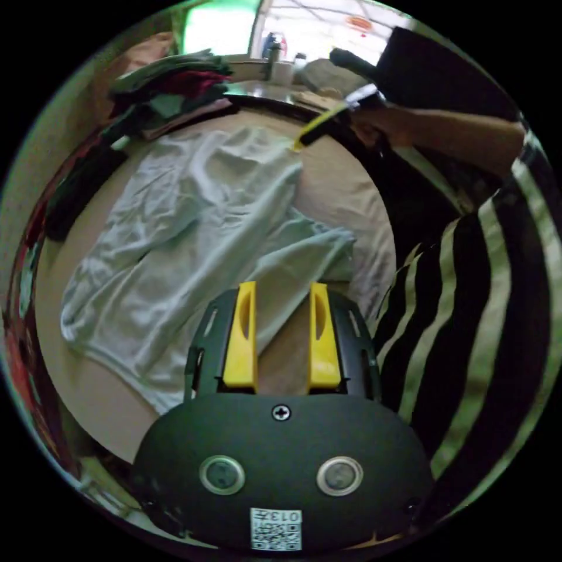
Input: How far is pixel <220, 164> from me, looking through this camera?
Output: 23.4 centimetres
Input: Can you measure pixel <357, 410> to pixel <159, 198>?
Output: 33.7 centimetres
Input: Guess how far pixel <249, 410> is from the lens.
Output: 4.4 centimetres
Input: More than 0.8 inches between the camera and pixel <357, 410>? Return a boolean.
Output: true
